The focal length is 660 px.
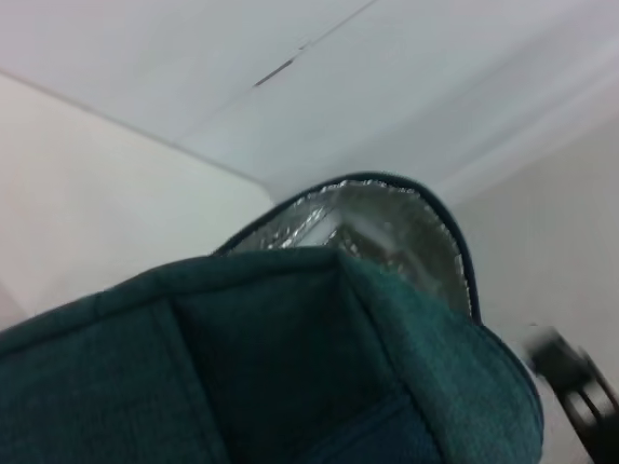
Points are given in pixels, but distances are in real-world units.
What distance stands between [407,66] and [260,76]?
208mm

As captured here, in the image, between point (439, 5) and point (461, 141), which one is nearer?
point (439, 5)

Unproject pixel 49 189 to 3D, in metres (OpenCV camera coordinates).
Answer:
(-0.169, -0.028, 0.429)

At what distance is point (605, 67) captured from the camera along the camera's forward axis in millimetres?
1140

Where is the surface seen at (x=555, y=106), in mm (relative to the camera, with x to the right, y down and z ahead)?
(449, -230, 1220)

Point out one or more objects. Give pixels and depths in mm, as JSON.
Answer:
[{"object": "white ceiling", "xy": [183, 45], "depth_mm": 510}, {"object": "short dark crack", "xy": [276, 71], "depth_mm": 611}]

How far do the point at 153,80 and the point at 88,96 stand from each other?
0.174ft

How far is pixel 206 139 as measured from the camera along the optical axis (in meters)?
0.669

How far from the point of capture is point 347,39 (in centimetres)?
61.9

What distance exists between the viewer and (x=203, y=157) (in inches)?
27.64

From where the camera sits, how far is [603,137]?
1.620 metres

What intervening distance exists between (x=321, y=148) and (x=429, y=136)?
0.811ft

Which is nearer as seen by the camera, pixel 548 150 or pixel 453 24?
pixel 453 24

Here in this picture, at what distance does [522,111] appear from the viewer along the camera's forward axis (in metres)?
1.143

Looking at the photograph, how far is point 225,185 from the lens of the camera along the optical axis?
0.737m

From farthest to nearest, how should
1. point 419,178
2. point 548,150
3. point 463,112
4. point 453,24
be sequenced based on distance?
1. point 548,150
2. point 419,178
3. point 463,112
4. point 453,24

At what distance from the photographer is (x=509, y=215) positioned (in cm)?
167.0

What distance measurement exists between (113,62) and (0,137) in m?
0.112
